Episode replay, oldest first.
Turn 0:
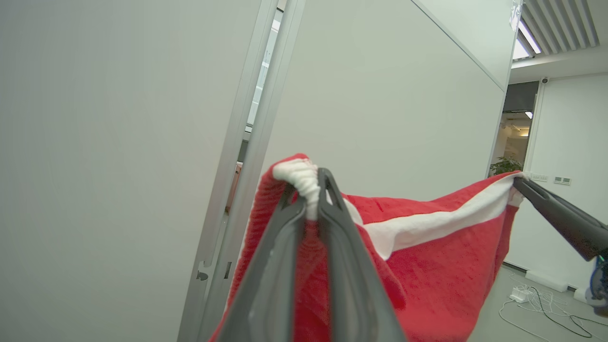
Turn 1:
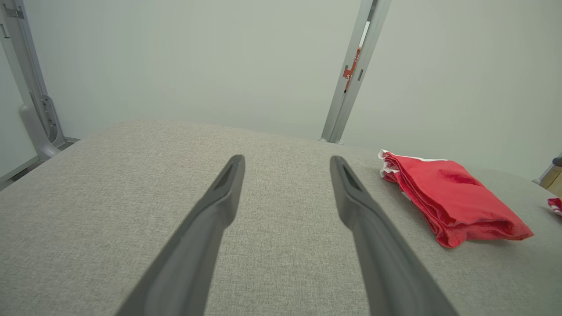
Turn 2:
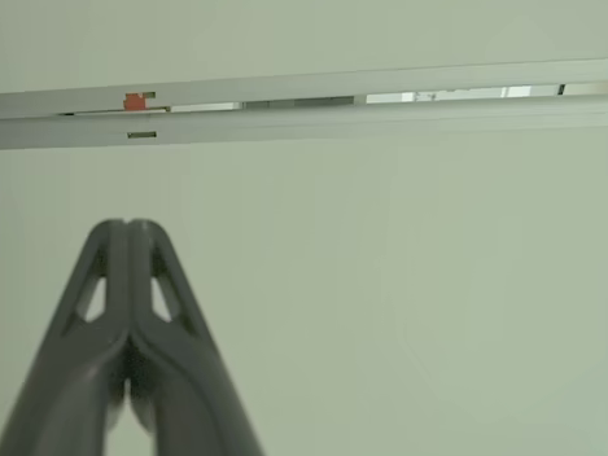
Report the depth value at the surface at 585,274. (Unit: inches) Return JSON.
{"answer_in": 38}

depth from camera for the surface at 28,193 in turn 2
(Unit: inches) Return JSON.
{"answer_in": 30}

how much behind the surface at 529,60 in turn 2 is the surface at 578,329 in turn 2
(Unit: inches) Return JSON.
{"answer_in": 9}

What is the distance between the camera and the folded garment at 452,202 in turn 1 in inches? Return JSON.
{"answer_in": 11}

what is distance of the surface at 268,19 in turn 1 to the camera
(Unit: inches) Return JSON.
{"answer_in": 24}

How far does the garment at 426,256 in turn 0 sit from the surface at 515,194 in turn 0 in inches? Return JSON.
{"answer_in": 5}

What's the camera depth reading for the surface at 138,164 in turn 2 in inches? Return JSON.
{"answer_in": 30}

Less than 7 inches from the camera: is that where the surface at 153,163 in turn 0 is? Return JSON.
{"answer": false}

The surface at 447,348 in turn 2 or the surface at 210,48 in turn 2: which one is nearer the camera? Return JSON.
{"answer": "surface at 210,48 in turn 2"}

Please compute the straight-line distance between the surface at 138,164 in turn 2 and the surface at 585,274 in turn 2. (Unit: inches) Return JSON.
{"answer_in": 24}

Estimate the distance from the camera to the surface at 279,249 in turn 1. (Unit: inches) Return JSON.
{"answer_in": 9}

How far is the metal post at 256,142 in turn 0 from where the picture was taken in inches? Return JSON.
{"answer_in": 18}

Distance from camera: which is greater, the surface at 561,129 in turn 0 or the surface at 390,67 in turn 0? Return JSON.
{"answer": "surface at 561,129 in turn 0"}

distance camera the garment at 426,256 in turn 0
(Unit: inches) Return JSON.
{"answer_in": 8}

